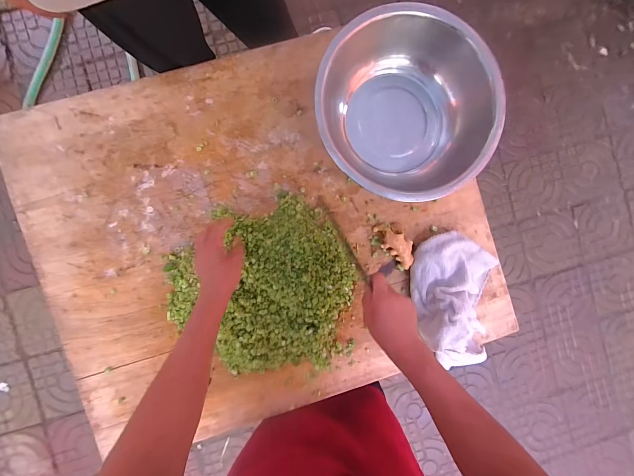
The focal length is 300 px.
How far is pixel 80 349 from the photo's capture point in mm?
607

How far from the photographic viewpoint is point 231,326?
22.61 inches

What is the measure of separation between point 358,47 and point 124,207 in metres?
0.551

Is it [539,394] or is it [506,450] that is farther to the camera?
[539,394]

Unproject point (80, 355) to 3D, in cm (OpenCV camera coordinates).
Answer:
(-47.8, 23.8, 61.0)

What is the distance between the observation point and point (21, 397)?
115.8cm

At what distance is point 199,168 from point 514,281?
52.45 inches

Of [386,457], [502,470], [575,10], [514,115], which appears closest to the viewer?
[502,470]

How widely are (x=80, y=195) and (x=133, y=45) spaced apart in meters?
0.303

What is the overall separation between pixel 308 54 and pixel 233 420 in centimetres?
78.8

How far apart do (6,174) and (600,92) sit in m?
1.987

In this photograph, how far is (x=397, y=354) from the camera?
0.447 meters

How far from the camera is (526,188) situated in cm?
129.3

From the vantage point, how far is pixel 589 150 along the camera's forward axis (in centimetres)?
130.7

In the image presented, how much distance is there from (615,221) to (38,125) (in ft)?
6.637

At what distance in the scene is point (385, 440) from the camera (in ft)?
1.963

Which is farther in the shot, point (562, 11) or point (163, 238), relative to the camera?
point (562, 11)

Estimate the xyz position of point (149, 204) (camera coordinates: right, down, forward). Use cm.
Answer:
(-34.0, -6.8, 61.2)

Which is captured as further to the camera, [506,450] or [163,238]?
[163,238]

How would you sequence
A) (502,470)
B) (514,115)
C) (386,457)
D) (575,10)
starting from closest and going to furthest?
(502,470)
(386,457)
(514,115)
(575,10)

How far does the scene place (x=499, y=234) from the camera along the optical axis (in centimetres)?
129.5

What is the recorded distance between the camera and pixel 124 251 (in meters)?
0.609

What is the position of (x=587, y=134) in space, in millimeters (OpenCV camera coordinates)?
(1167, -448, 1304)
